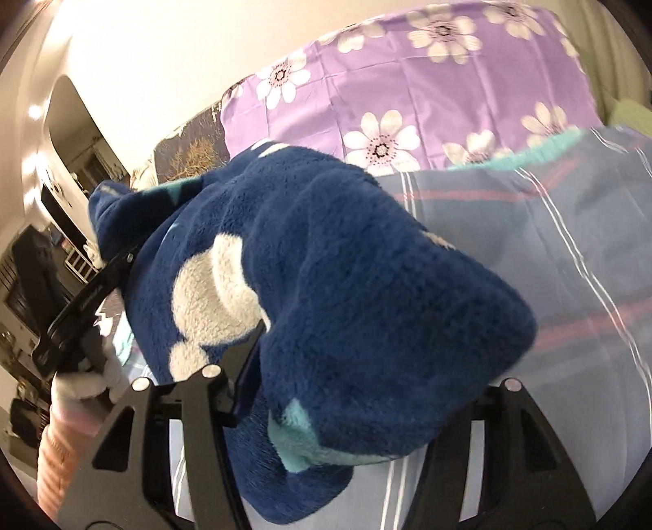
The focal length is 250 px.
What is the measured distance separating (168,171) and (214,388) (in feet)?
4.208

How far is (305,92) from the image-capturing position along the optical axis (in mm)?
708

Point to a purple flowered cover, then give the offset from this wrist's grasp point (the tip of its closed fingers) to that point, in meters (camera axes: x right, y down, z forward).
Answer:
(407,82), offset (0.244, -0.571, 0.460)

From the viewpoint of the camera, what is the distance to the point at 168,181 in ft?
3.347

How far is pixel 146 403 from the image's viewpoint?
0.056 meters

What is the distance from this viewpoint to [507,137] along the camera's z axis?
1.723 ft

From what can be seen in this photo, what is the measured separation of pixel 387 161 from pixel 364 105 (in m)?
0.196

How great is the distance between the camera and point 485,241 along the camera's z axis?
36.8cm

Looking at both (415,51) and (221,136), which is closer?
(415,51)

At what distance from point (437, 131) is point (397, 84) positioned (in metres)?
0.190

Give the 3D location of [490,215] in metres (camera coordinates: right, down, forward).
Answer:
(0.302, -0.081, 0.385)

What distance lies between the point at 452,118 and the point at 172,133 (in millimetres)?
1201

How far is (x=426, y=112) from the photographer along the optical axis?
1.990 feet

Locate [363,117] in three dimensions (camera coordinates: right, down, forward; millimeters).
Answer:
(115, -438, 679)

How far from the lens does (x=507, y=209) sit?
1.252ft

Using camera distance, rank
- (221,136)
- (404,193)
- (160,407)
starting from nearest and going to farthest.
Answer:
(160,407)
(404,193)
(221,136)

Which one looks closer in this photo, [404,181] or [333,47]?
[404,181]

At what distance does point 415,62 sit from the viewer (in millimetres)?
552
